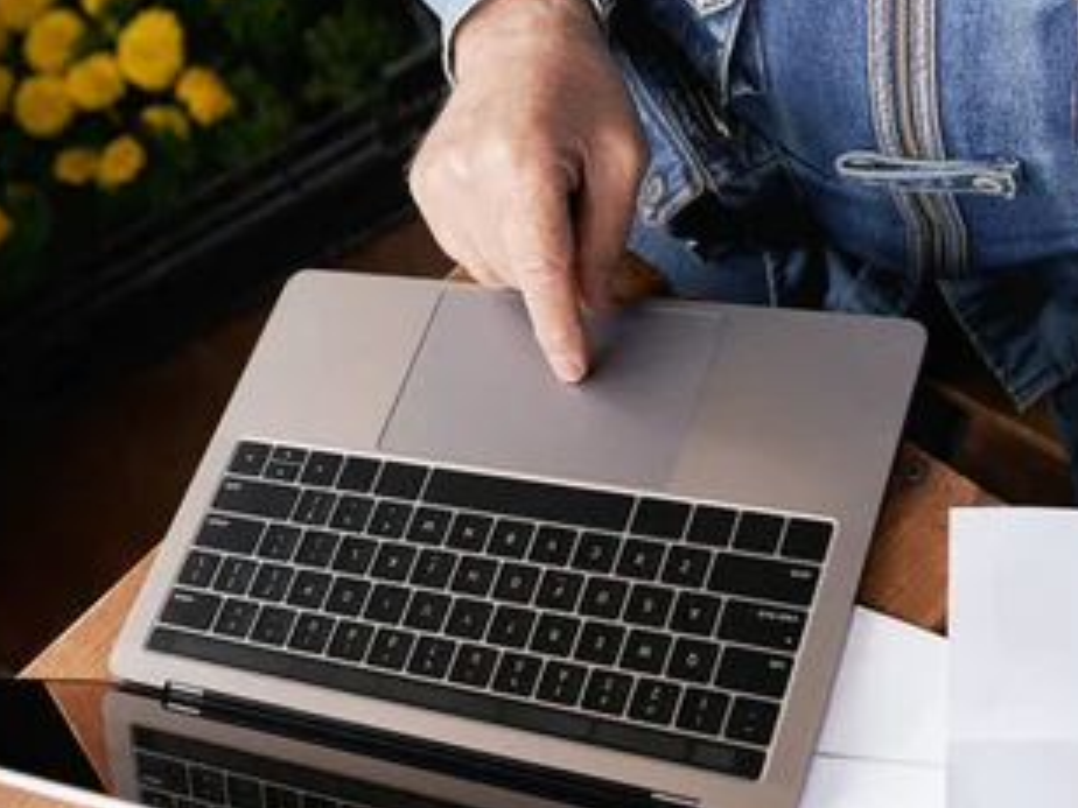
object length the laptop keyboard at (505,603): 254 mm
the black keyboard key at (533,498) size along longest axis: 86 mm
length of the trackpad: 131 mm
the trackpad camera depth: 889 mm
